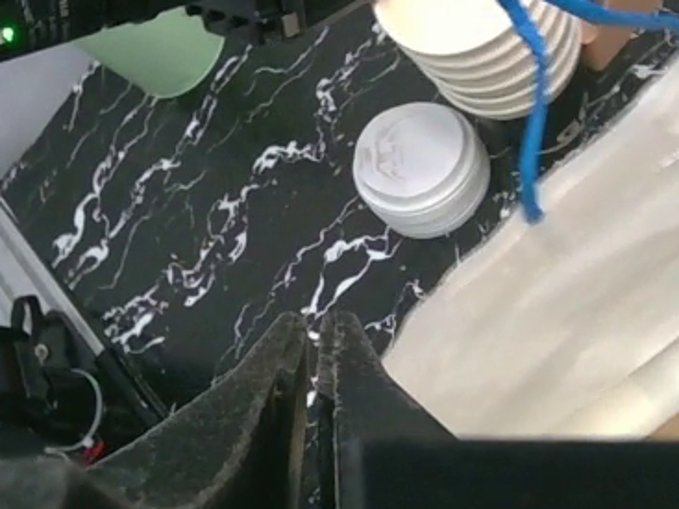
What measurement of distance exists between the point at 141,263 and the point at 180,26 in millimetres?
203

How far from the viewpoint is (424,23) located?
0.393 m

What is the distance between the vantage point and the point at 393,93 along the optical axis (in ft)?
2.021

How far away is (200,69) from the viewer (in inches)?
27.69

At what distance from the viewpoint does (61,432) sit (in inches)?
24.11

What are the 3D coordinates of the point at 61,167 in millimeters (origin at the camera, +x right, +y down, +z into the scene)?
(-266, -84, 770)

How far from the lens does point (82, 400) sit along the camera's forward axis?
0.638m

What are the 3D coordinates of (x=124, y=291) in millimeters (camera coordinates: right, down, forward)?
(-184, 31, 693)

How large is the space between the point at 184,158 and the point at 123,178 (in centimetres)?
6.9

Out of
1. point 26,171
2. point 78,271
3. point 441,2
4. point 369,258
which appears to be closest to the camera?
point 441,2

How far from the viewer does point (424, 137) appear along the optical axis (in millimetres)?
552

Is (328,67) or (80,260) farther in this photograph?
(80,260)

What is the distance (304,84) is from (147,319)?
235 millimetres

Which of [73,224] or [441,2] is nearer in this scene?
[441,2]

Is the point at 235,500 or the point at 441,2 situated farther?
the point at 441,2

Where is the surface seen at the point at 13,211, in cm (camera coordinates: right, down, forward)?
(-31.8, -4.2, 78.6)

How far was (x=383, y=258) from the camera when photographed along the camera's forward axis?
585 millimetres

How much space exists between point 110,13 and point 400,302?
0.319 m

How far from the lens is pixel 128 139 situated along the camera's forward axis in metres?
0.737

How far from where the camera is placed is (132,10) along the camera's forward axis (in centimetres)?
31.4

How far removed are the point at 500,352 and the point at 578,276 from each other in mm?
44

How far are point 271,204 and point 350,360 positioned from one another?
21.05 inches

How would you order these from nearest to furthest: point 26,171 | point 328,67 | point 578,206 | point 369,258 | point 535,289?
point 578,206, point 535,289, point 369,258, point 328,67, point 26,171
